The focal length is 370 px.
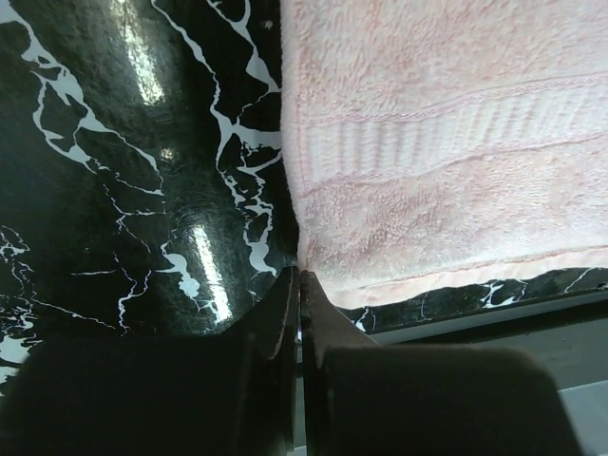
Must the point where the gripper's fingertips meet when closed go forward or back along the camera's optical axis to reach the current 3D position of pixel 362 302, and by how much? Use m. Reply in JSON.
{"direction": "forward", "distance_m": 0.040}

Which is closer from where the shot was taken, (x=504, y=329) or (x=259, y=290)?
(x=259, y=290)

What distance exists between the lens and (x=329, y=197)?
0.14 metres

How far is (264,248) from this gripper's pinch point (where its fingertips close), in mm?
20

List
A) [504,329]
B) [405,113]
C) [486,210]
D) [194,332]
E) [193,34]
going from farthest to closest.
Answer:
[504,329] → [194,332] → [486,210] → [405,113] → [193,34]

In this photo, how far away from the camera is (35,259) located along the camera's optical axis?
0.14 m

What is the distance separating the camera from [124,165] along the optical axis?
118 mm

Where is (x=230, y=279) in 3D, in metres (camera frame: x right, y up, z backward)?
(-0.033, -0.021, -0.163)

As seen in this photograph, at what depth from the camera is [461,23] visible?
10.8cm

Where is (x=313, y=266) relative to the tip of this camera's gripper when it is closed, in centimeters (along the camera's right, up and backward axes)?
(0.5, 0.4, -1.4)

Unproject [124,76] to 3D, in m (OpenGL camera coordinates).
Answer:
(-0.049, 0.042, -0.100)

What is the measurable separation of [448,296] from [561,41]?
13.1 cm

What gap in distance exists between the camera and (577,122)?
0.14m

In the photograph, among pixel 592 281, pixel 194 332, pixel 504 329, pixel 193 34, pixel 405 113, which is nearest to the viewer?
pixel 193 34

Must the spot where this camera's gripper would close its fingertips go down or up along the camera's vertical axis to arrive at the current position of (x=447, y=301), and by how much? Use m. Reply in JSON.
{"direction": "down", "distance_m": 0.020}

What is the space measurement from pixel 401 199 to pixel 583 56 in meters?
0.07

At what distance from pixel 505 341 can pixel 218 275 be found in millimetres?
209

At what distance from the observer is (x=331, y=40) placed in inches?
4.08

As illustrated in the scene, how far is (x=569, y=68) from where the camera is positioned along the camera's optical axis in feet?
0.41

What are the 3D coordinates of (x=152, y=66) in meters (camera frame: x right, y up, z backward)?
(-0.042, 0.045, -0.100)

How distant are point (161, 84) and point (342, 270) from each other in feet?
0.35

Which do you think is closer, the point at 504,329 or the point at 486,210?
the point at 486,210

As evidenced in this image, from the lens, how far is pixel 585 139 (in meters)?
0.14

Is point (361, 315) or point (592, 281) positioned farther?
point (592, 281)

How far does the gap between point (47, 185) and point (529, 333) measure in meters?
0.29

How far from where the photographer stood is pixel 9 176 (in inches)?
4.45

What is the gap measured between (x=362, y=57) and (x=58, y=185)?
0.10 m
